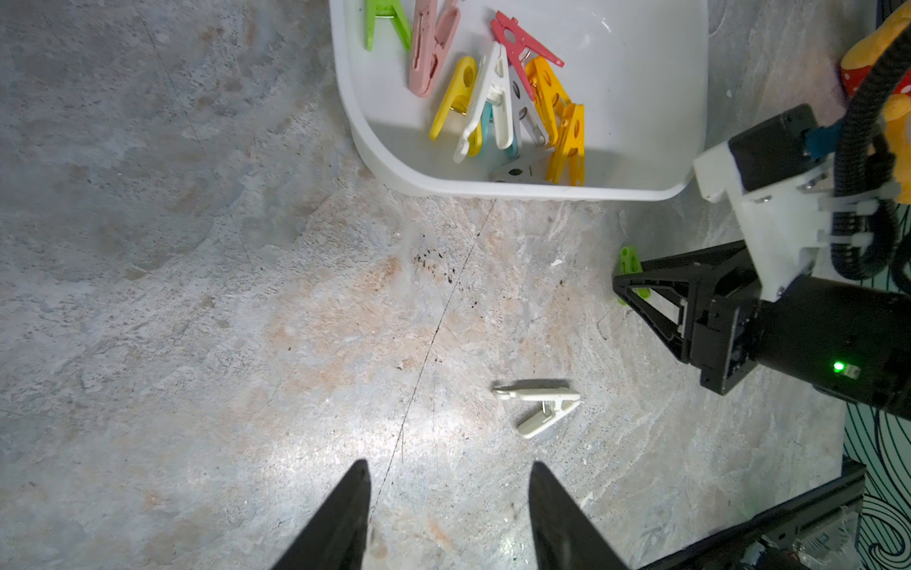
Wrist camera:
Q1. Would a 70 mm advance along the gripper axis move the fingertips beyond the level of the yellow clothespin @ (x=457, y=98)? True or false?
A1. False.

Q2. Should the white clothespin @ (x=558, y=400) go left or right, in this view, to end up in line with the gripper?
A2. left

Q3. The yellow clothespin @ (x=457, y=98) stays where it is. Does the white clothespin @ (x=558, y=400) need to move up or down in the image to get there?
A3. up

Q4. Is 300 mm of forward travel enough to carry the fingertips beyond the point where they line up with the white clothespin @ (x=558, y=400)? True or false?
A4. True.

